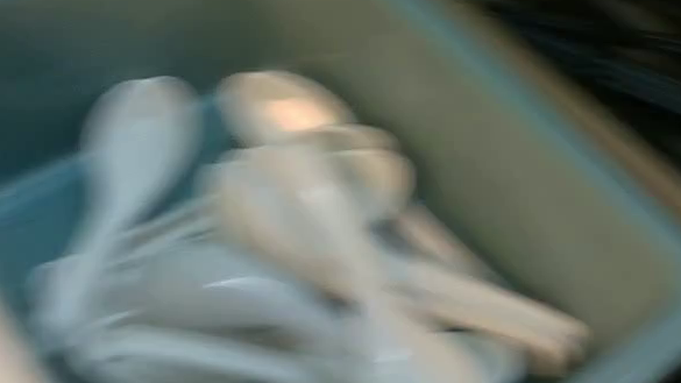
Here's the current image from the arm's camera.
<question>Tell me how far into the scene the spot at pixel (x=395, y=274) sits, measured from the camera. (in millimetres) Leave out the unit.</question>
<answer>427</answer>
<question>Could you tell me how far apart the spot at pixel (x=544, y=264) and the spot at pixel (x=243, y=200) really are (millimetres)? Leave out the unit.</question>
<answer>130</answer>
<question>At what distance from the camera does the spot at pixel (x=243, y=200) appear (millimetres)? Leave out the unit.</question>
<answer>443</answer>
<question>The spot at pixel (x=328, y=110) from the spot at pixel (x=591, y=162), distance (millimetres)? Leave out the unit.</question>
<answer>131</answer>
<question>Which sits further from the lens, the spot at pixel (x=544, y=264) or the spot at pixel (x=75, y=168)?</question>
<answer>spot at pixel (x=75, y=168)</answer>
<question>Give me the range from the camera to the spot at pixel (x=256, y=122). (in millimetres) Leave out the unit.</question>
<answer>490</answer>
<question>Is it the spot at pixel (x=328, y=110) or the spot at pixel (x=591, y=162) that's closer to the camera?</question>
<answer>spot at pixel (x=591, y=162)</answer>
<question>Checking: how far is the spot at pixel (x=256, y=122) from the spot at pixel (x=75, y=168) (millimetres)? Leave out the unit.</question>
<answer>92</answer>
